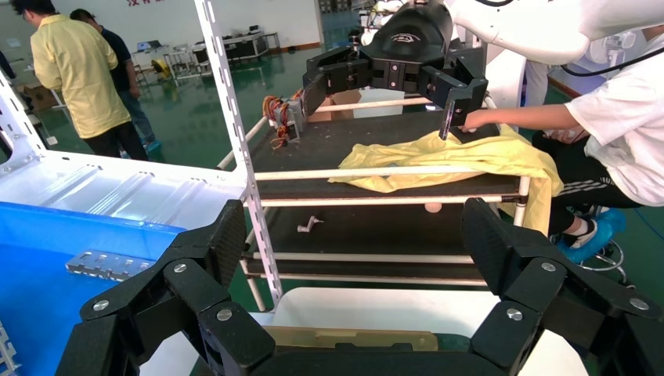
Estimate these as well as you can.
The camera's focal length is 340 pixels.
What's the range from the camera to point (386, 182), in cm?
113.4 centimeters

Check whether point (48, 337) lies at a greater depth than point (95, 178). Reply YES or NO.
NO

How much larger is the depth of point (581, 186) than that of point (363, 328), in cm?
43.3 centimeters

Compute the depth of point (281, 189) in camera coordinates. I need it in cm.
120.9 centimeters

